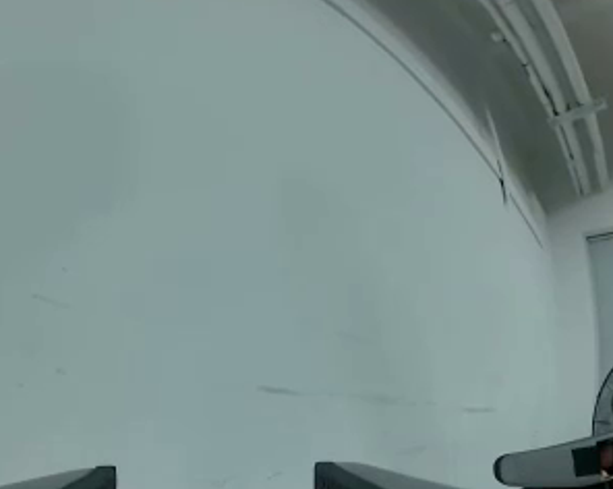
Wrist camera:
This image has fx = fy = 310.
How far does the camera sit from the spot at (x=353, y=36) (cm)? 93 cm
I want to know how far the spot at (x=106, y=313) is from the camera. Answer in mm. 304 mm
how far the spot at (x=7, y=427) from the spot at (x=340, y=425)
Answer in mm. 502 mm
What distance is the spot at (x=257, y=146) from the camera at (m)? 0.53 m
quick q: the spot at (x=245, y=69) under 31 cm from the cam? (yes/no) no
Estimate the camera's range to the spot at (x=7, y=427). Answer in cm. 19 cm
